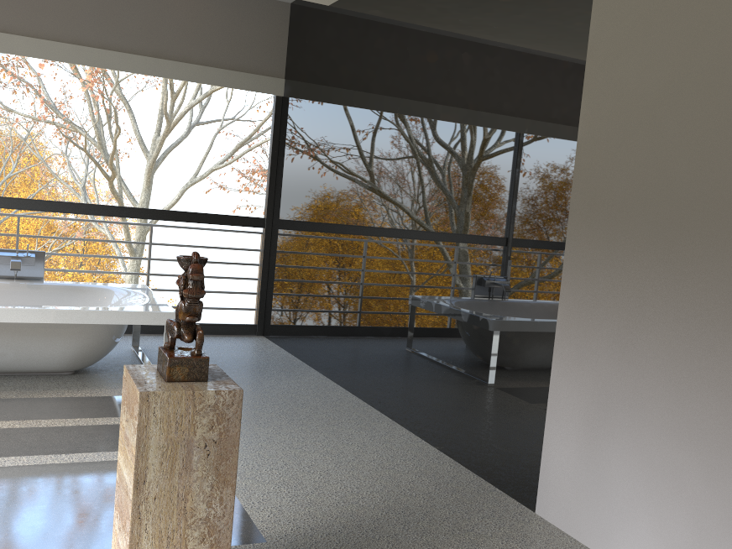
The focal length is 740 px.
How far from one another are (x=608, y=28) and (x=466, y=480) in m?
2.11

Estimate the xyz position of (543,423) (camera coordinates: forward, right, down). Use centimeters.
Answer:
(322, 76, 64)

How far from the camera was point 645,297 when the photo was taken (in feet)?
8.98

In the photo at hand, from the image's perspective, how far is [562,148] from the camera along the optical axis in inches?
125

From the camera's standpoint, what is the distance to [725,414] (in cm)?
241

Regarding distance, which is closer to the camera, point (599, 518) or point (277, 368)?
point (599, 518)

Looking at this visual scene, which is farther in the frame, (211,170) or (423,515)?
(211,170)

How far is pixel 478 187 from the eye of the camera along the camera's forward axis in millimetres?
3752

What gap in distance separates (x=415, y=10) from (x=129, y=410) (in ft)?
10.5

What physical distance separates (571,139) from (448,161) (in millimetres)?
981

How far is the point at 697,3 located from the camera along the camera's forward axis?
8.48 ft

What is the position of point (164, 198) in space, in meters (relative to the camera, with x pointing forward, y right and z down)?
(8.07, -2.19, -0.83)

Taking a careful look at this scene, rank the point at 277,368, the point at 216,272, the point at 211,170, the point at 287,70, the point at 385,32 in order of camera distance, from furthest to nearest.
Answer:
1. the point at 211,170
2. the point at 216,272
3. the point at 287,70
4. the point at 277,368
5. the point at 385,32

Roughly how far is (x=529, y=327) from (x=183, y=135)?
18166 millimetres

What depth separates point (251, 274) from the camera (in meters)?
8.59

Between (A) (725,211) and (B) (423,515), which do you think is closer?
(A) (725,211)

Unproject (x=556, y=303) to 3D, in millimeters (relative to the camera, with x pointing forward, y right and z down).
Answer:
(3181, 810, 123)

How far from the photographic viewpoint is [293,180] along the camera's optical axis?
6295 millimetres

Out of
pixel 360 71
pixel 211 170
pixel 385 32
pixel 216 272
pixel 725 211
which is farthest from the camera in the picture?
pixel 211 170

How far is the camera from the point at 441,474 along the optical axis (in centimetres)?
361

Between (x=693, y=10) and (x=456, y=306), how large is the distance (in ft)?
5.98

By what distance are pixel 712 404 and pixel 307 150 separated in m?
4.15

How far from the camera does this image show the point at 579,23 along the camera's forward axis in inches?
123
